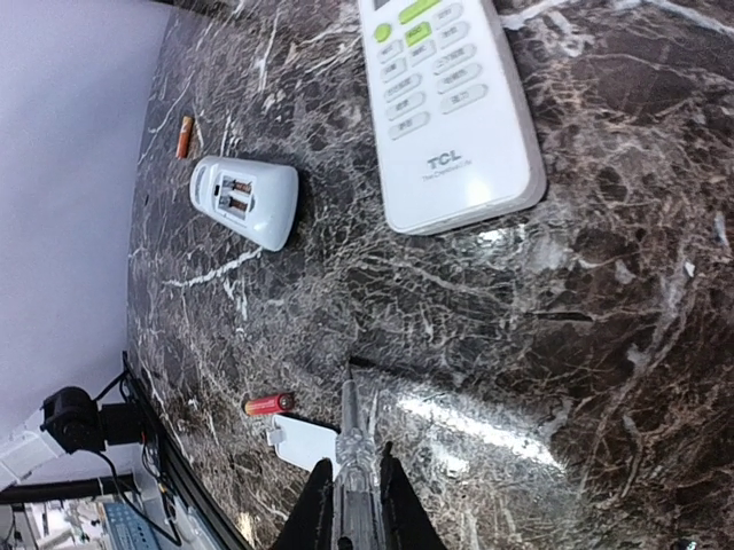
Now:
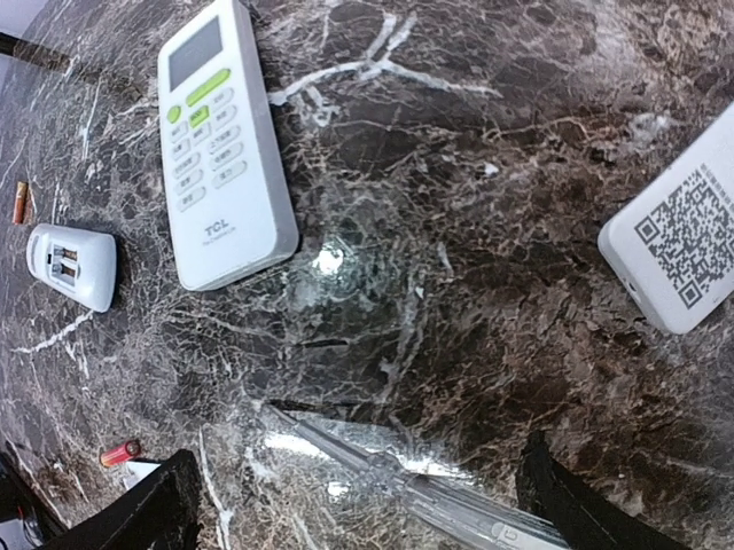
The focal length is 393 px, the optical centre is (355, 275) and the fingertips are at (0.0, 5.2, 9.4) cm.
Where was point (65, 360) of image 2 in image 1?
[222, 298]
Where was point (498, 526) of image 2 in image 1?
out of view
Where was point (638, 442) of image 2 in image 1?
out of view
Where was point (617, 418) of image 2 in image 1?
out of view
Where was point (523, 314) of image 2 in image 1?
out of view
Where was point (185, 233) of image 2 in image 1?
[399, 164]
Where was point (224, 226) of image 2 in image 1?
[454, 159]
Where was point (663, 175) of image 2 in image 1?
out of view
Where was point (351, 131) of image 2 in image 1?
[611, 65]
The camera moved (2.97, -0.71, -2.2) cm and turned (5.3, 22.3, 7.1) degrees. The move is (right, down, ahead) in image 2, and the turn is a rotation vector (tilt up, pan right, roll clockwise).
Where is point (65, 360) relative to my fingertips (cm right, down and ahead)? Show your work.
In image 1: (222, 298)
Lens distortion: too large to triangulate
Depth ≈ 23.8 cm
Right of the camera ≈ -22.0 cm
Down from the camera ≈ 6.4 cm
From the fingertips = (right, down, depth) - fingertips = (-22.0, 6.4, 23.8) - (0.0, 5.2, 9.4) = (-22.0, 1.2, 14.4) cm
Between the fingers? no
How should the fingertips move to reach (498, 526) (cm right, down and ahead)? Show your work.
In image 1: out of view, so can't triangulate
Depth ≈ 8.8 cm
Right of the camera ≈ 3.9 cm
Down from the camera ≈ 6.9 cm
From the fingertips = (right, down, depth) - fingertips = (3.9, 6.9, 8.8) - (0.0, 5.2, 9.4) = (3.9, 1.7, -0.6) cm
Between the fingers? maybe
